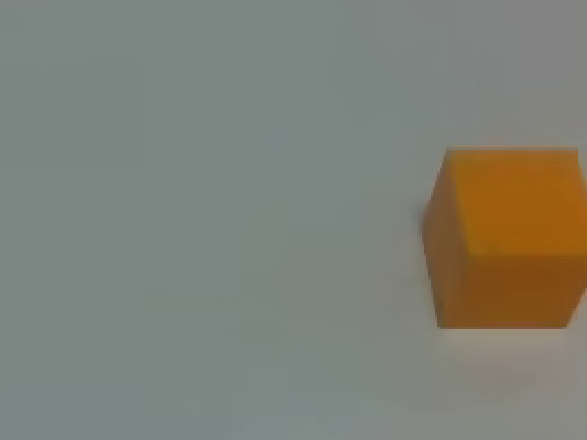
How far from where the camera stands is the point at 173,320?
0.397m

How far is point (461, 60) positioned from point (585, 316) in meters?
0.107

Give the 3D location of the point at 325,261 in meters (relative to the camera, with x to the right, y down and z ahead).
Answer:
(0.010, 0.013, 0.419)

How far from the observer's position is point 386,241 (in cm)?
42.7

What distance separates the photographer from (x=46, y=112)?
1.446 feet

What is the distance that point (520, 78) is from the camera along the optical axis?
1.573 feet

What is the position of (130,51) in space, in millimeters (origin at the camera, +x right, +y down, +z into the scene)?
(-55, -57, 463)

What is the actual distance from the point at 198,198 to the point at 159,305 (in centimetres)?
4.3

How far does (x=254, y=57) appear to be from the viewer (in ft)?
1.538

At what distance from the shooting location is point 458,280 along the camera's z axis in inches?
15.44

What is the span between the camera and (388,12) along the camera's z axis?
491 mm

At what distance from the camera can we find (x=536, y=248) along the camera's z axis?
1.266 ft

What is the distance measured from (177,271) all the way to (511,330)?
0.099m

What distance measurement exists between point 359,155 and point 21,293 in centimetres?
12.1

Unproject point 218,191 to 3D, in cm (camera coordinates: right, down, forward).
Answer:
(-2.3, -0.9, 43.0)

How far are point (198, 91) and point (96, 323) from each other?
3.90 inches

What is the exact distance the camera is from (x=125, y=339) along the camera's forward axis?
1.283 feet

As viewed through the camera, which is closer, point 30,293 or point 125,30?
point 30,293

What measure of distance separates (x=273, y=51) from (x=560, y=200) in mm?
123

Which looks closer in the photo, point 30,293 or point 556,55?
point 30,293
